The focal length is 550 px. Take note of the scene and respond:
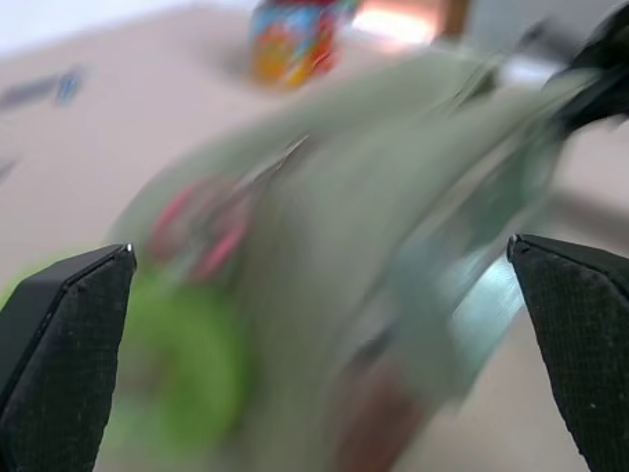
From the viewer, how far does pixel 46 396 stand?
0.06m

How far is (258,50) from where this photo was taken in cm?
57.1

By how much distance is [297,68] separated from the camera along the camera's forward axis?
58.1 cm

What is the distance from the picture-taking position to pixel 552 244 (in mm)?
97

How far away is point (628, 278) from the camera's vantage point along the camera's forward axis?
0.258 feet

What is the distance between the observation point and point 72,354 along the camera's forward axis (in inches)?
2.82

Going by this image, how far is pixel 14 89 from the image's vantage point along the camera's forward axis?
0.54 m

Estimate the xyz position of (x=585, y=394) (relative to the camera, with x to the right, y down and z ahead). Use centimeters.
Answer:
(4.0, 2.3, 8.2)

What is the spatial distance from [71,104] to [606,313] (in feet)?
1.79

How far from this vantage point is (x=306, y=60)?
58.9cm

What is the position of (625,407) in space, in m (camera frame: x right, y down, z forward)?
(0.041, 0.023, 0.074)

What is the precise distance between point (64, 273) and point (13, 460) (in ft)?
0.10

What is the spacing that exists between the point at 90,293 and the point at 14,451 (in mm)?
28

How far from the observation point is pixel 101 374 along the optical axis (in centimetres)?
8.2

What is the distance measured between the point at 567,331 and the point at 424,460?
17.5 centimetres

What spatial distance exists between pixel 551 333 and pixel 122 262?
0.246ft

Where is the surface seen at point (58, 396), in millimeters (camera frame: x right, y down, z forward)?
(-33, 21, 67)

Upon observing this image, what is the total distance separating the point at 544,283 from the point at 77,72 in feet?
1.99
